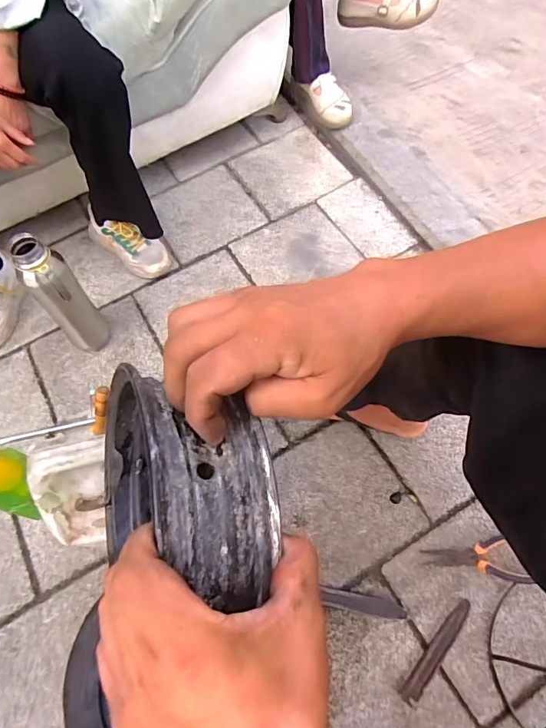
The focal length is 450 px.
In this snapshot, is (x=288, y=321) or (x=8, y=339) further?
(x=8, y=339)

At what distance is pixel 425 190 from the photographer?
1.071 meters

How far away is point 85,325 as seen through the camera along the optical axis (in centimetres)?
88.5

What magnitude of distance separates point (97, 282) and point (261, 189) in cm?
46.2

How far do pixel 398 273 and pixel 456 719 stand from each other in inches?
27.37

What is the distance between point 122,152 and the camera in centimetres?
80.3

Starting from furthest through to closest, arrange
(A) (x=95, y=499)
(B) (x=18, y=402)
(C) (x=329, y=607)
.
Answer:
(B) (x=18, y=402) → (C) (x=329, y=607) → (A) (x=95, y=499)

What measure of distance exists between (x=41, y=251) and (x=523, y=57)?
4.630 ft

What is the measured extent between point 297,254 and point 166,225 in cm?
32.8

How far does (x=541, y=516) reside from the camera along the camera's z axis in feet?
1.404

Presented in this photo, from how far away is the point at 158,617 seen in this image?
19.8 centimetres

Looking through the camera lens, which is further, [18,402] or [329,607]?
[18,402]

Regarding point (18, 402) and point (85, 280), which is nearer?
point (18, 402)

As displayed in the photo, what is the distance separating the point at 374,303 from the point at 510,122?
123.3 centimetres

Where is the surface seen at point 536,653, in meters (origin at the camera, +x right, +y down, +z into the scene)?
(0.396, 0.435, 0.678)

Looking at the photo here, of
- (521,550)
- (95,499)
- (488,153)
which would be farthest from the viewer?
(488,153)

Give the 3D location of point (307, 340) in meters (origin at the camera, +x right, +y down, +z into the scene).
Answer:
(0.019, -0.013, 0.253)

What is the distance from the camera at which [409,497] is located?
0.800m

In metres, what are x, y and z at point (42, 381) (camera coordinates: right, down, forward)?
(-0.475, 0.036, 0.931)

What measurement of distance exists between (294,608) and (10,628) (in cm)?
72.1

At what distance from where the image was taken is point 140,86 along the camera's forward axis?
36.17 inches

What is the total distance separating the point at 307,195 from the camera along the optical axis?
1.126 m

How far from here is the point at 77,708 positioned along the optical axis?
1.982 feet
